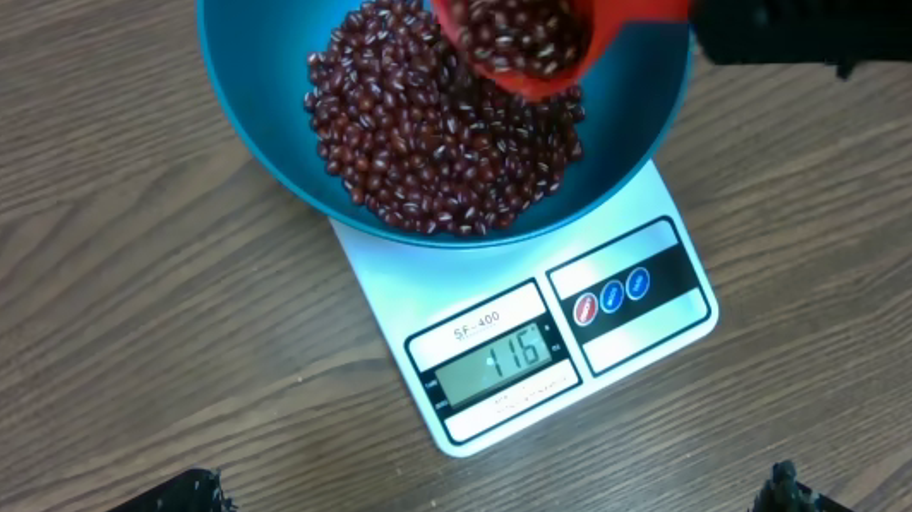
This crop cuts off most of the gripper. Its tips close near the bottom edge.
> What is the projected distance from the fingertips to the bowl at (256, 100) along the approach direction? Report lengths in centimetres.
The along-axis distance from the fingertips to the bowl at (256, 100) works out to 14.1 cm.
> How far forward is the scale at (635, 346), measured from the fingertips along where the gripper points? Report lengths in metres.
Along where the gripper points, the separation between its tips and the scale at (635, 346) is 0.162 m.
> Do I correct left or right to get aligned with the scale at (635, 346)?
To line up with the scale at (635, 346), the gripper must shift right.
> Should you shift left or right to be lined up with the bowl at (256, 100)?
For alignment with the bowl at (256, 100), the direction of travel is left.
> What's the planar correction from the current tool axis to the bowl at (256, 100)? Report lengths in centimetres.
To line the gripper up with the bowl at (256, 100) in its own frame, it should move 8.6 cm to the left and 5.1 cm up.
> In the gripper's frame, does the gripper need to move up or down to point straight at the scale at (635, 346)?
To aim directly at the scale at (635, 346), the end effector must shift, in its own frame, down.
